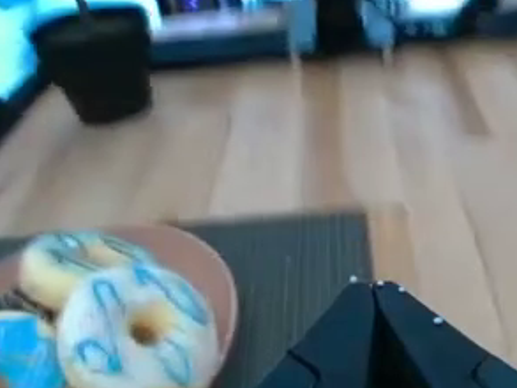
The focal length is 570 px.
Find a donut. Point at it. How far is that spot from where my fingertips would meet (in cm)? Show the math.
Where the fingertips would meet: at (377, 312), depth ≈ 11.0 cm
Donut: at (136, 335), depth ≈ 30.1 cm
Forward = object depth − fingertip depth = 30.1 − 11.0 = 19.1 cm
Right of the fingertips ≈ -10.9 cm
Down from the fingertips ≈ 4.6 cm
Distance = √(forward² + right² + down²) = √(19.1² + (-10.9)² + 4.6²) = 22.5 cm
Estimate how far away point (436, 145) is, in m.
0.496
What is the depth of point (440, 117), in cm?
53.4
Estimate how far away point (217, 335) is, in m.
0.325
